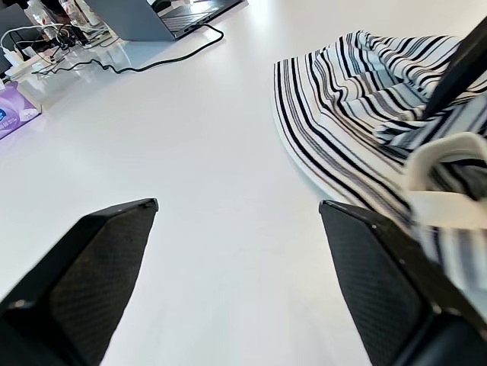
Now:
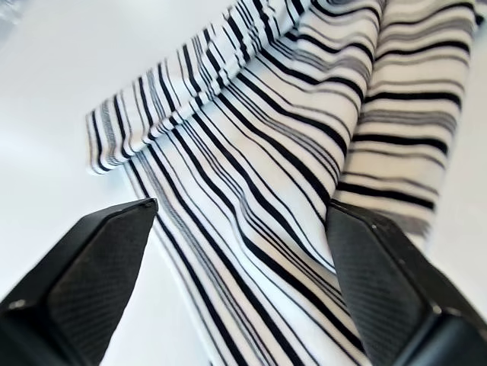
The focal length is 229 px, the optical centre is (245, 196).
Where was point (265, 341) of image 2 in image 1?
out of view
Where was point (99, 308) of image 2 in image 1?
on the gripper
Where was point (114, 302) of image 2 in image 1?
on the gripper
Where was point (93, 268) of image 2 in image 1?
on the gripper
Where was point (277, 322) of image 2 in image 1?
out of view
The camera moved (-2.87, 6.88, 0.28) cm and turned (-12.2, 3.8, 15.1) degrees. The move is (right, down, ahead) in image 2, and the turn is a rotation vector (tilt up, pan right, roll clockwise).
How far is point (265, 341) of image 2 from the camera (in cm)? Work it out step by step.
Match in image 1: out of view, so can't triangulate
Estimated depth ~ 10.0 cm
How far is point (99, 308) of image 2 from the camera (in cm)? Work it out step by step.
Match in image 1: it moves with the camera, so can't triangulate
Estimated depth ~ 6.2 cm
